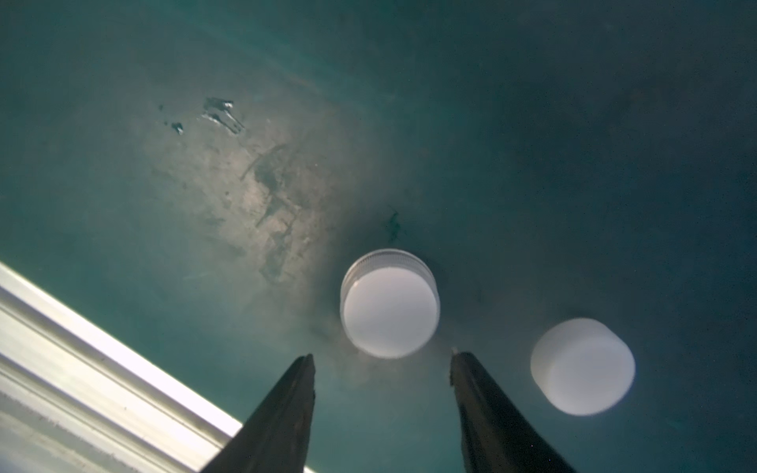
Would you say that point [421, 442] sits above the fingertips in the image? no
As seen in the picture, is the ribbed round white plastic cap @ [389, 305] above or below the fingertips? above
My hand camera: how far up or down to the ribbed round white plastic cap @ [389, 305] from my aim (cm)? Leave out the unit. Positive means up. 1.7
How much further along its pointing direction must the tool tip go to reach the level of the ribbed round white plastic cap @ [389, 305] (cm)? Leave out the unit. 1.4
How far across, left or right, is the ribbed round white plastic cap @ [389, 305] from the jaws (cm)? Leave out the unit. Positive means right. 0.3
